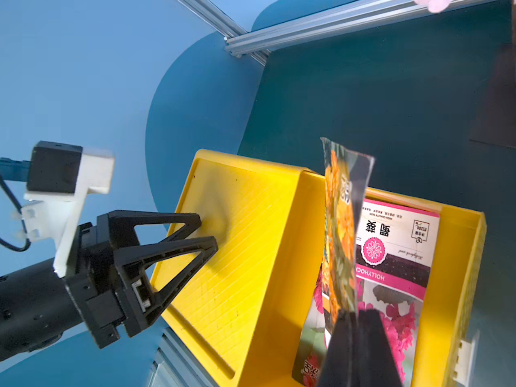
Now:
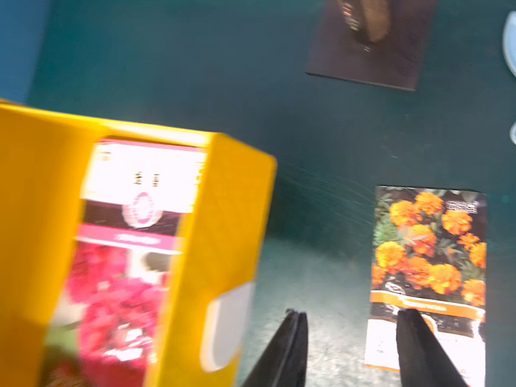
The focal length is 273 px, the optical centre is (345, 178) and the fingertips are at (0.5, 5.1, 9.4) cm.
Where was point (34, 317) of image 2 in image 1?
[289, 316]
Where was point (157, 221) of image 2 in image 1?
[383, 261]
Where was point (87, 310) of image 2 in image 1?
[330, 320]
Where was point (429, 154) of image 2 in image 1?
out of view
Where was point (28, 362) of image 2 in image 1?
[287, 349]
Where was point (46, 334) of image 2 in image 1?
[301, 332]
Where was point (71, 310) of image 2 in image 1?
[318, 317]
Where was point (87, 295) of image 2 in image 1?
[329, 308]
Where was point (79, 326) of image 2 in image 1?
[325, 331]
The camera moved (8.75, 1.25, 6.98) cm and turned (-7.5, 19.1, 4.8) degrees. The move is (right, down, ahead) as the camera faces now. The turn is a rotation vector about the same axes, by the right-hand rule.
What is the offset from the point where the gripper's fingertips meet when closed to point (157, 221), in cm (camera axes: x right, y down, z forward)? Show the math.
Match in image 1: (383, 261)
Lens distortion: small
Without the rotation = (383, 261) rotated by (7.5, -19.1, -4.8) degrees = (297, 224)
Disparity in x = 297 - 157 = 140 px
Pixels from centre = 297 - 345 = -48 px
Depth = (focal length * move right - pixels from centre * move ahead) / disparity = (273 * 8.75 - (-48) * 6.98) / 140 = (2388.75 - (-335.04)) / 140 = 2723.79 / 140 = 19.5 cm
Right of the camera ~ -13.5 cm
Down from the camera ~ 2.9 cm
From the fingertips = (right, down, depth) - fingertips = (-13.5, 2.9, 19.5) - (0.5, 5.1, 9.4) = (-14.0, -2.2, 10.1) cm
Would closing now pinch that exact spot? no
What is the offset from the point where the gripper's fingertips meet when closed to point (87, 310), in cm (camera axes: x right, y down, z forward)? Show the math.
Match in image 1: (330, 320)
Lens distortion: small
Without the rotation = (330, 320) rotated by (7.5, -19.1, -4.8) degrees = (248, 290)
Disparity in x = 248 - 87 = 161 px
Pixels from centre = 248 - 345 = -97 px
Depth = (focal length * move right - pixels from centre * move ahead) / disparity = (273 * 8.75 - (-97) * 6.98) / 161 = (2388.75 - (-677.06)) / 161 = 3065.81 / 161 = 19.0 cm
Right of the camera ~ -18.0 cm
Down from the camera ~ 8.7 cm
From the fingertips = (right, down, depth) - fingertips = (-18.0, 8.7, 19.0) - (0.5, 5.1, 9.4) = (-18.5, 3.6, 9.6) cm
Would closing now pinch that exact spot? no
